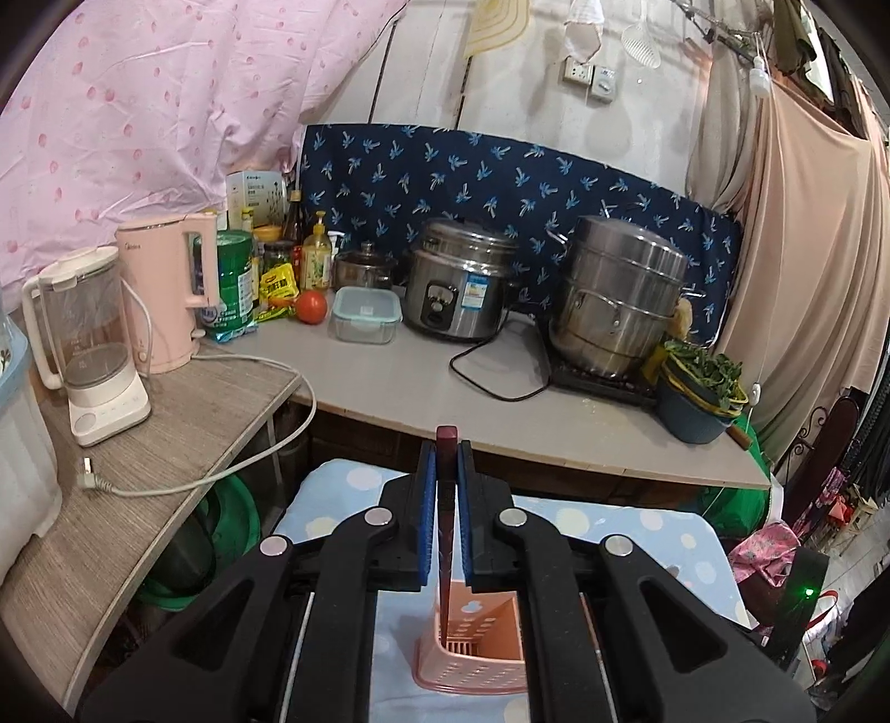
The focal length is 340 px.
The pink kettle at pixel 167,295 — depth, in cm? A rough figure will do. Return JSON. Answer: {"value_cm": 39}
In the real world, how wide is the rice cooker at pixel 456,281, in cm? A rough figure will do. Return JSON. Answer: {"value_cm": 23}
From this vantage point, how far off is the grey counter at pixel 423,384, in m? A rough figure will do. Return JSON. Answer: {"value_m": 0.62}
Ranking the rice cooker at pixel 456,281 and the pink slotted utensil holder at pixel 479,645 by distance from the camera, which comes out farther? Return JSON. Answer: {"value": "rice cooker"}
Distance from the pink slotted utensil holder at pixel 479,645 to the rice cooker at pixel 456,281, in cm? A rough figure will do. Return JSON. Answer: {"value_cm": 64}
